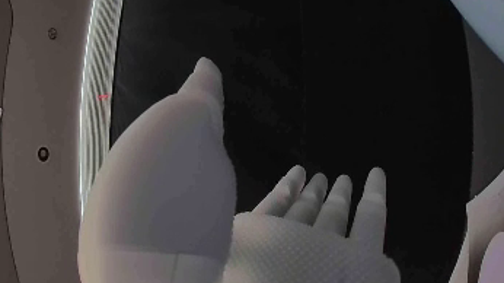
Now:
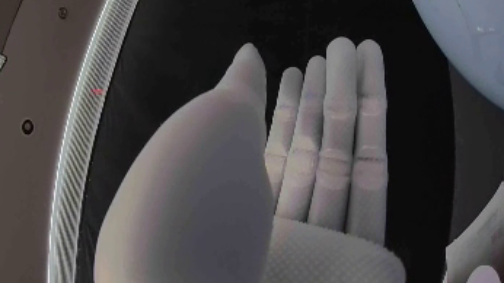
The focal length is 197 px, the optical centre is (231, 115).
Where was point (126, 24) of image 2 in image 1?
[116, 21]
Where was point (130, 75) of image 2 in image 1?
[130, 71]
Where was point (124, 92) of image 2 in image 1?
[128, 89]
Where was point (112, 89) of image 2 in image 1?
[117, 91]
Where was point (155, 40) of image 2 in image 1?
[147, 29]
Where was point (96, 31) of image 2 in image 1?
[89, 39]
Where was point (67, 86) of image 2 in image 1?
[72, 102]
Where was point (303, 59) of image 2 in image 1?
[300, 10]
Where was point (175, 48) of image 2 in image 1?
[168, 32]
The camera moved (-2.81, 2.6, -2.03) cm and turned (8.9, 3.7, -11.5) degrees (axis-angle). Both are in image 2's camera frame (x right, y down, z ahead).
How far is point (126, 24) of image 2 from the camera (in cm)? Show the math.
In image 1: (116, 21)
Lens distortion: too large to triangulate
Depth by eye ≈ 131.4 cm
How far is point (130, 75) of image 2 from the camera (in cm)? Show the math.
In image 1: (130, 71)
Lens distortion: too large to triangulate
Depth by eye ≈ 116.2 cm
